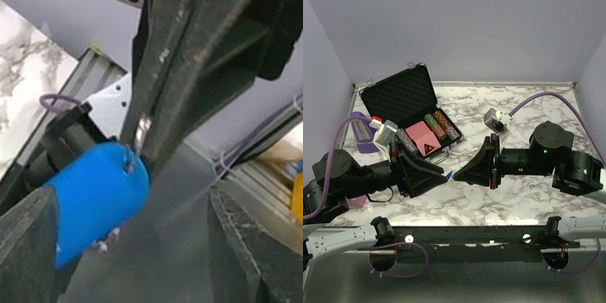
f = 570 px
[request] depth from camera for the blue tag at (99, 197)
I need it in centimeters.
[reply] about 16.4 cm
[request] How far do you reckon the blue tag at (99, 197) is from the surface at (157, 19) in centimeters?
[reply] about 5.7 cm
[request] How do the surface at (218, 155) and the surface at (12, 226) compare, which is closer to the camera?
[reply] the surface at (12, 226)
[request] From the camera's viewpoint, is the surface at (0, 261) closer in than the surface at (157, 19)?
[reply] yes
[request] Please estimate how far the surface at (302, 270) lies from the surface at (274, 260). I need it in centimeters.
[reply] about 0.5 cm
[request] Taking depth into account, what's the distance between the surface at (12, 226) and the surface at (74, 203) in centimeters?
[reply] about 5.2 cm
